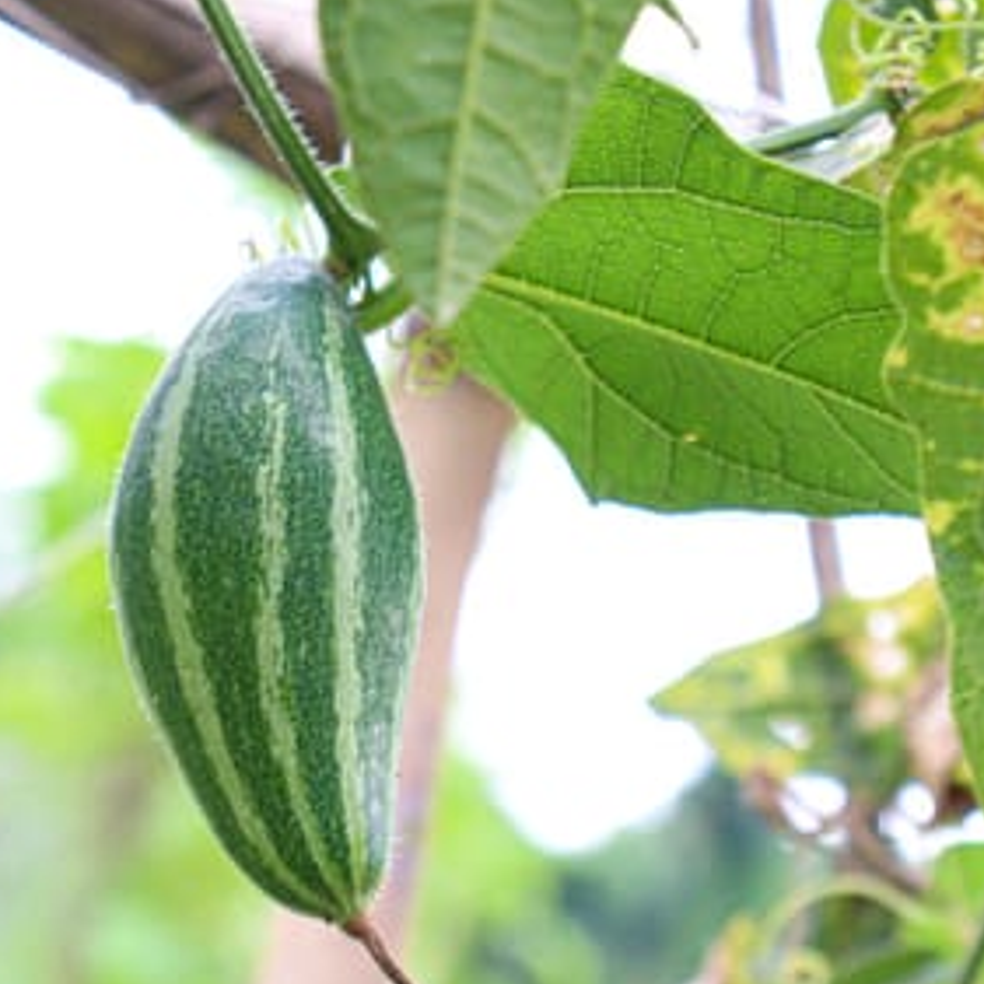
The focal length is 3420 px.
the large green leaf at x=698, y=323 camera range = 46 cm
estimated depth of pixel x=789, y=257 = 44 cm
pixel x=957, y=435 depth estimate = 40 cm
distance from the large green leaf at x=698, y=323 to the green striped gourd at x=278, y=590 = 9 cm
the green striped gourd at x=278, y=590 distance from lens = 40 cm
